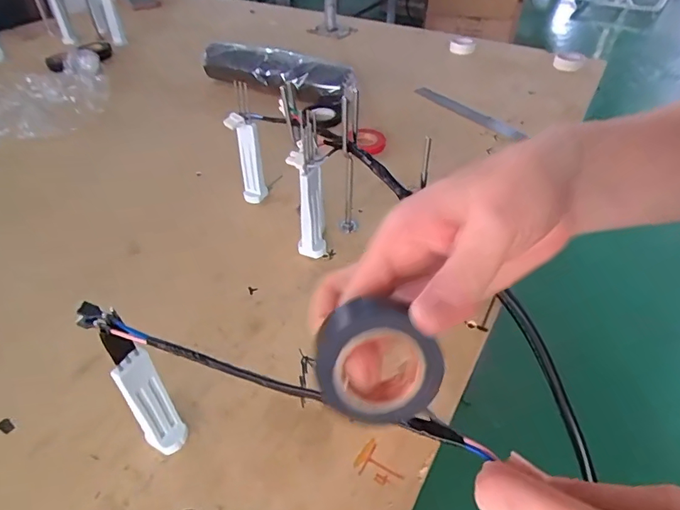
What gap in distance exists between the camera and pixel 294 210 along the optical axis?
566 millimetres

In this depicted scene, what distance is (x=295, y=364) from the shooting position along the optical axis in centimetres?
39.9

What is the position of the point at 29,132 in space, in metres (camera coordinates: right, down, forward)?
(-0.453, -0.179, 0.685)

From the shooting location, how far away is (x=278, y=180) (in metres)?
0.603

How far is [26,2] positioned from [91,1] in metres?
0.294

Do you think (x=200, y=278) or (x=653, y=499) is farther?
(x=200, y=278)

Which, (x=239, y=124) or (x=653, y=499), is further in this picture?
(x=239, y=124)

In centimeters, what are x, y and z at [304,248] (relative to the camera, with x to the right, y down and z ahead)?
(-3.7, -0.7, 49.4)

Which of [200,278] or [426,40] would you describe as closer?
[200,278]

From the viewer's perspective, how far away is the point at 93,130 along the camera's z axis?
2.472 feet

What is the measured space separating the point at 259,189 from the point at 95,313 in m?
0.330

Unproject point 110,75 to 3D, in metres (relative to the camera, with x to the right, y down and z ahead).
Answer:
(-0.418, -0.326, 0.854)

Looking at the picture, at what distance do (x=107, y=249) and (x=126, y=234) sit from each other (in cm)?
3.0

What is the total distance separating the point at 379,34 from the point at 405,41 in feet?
0.272

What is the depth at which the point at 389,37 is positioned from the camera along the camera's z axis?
43.69 inches

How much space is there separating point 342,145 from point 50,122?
1.655 ft

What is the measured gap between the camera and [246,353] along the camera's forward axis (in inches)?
16.06

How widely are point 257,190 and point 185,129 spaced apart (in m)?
0.335

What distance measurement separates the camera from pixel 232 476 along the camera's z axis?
0.328 meters

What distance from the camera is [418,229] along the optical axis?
208 millimetres

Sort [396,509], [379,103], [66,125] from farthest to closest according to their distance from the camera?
[379,103] → [66,125] → [396,509]

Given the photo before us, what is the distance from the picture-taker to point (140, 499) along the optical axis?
1.045ft

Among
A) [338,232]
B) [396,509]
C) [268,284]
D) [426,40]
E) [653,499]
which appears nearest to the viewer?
[653,499]
